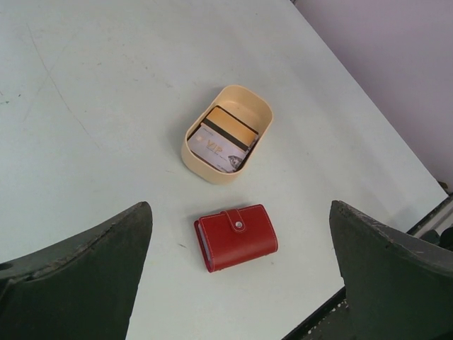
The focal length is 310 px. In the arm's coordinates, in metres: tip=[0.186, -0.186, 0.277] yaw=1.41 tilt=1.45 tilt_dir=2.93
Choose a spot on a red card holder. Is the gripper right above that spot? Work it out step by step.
Red card holder: pixel (234, 231)
Where the gripper would land: (157, 299)
Gap right in the picture ≈ 0.086 m
Gap up in the picture ≈ 0.086 m
Picture right, in the arm's axes = (cos(yaw), sin(yaw)) = (cos(1.41), sin(1.41)) = (0.160, 0.987)
Picture up, in the arm's axes = (-sin(yaw), cos(yaw)) = (-0.987, 0.160)
Move = gap right * picture right + gap up * picture up = 0.086 * (0.160, 0.987) + 0.086 * (-0.987, 0.160) = (-0.071, 0.099) m
New position = tip + move = (0.186, -0.186) + (-0.071, 0.099) = (0.115, -0.087) m
Length of the move = sqrt((-0.071)^2 + 0.099^2) = 0.122 m
Lined up (within 0.02 m)? 0.122 >= 0.02, so no
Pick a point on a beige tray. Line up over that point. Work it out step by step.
Beige tray: pixel (236, 99)
Where the gripper would land: (157, 299)
Gap right in the picture ≈ 0.090 m
Gap up in the picture ≈ 0.346 m
Picture right, in the arm's axes = (cos(yaw), sin(yaw)) = (cos(1.41), sin(1.41)) = (0.160, 0.987)
Picture up, in the arm's axes = (-sin(yaw), cos(yaw)) = (-0.987, 0.160)
Move = gap right * picture right + gap up * picture up = 0.090 * (0.160, 0.987) + 0.346 * (-0.987, 0.160) = (-0.327, 0.144) m
New position = tip + move = (0.186, -0.186) + (-0.327, 0.144) = (-0.141, -0.042) m
Length of the move = sqrt((-0.327)^2 + 0.144^2) = 0.357 m
Lined up before moving (within 0.02 m)? 0.357 >= 0.02, so no
